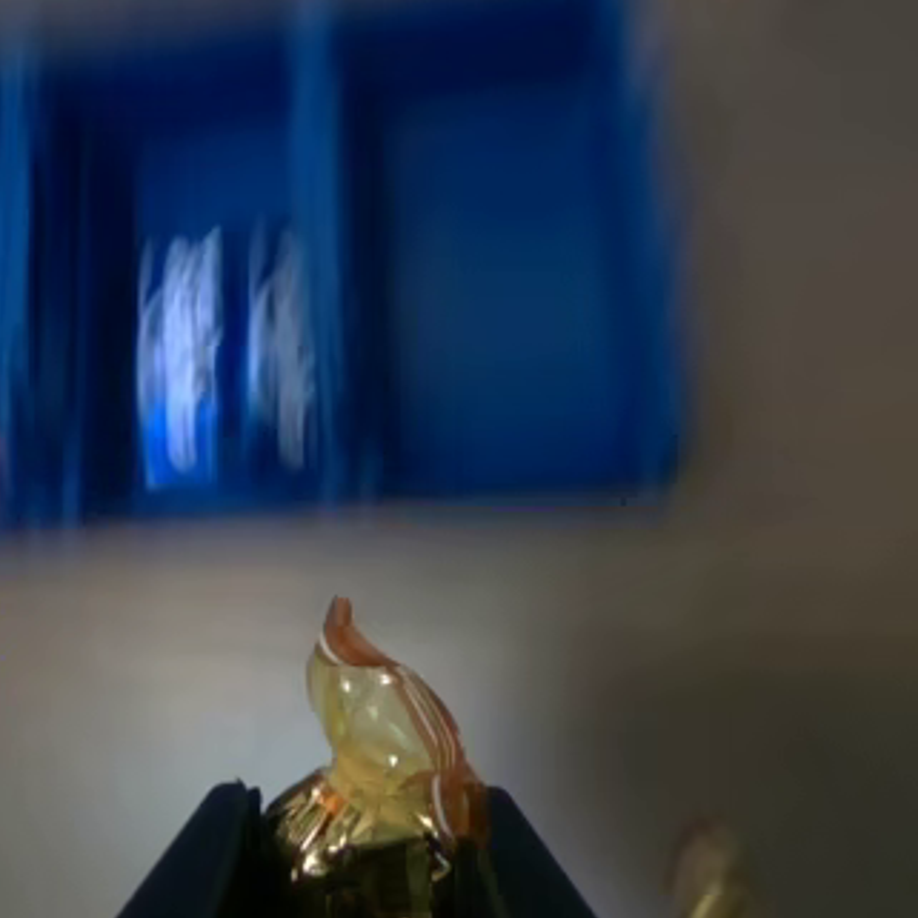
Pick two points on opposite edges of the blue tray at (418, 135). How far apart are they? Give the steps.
Actual size ≈ 16.4 cm
Edges: (182, 42), (208, 511)
Apparent size = sqrt((208 - 182)^2 + (511 - 42)^2) = 470 px
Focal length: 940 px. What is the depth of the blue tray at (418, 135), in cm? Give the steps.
Distance from the camera = focal length * actual size / apparent size = 940 * 16.4 / 470 = 32.8 cm
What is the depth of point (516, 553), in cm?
32.3
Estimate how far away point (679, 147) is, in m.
0.346
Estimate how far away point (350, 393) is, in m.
0.271
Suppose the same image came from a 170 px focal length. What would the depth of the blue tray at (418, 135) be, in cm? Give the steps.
Distance from the camera = focal length * actual size / apparent size = 170 * 16.4 / 470 = 5.9 cm
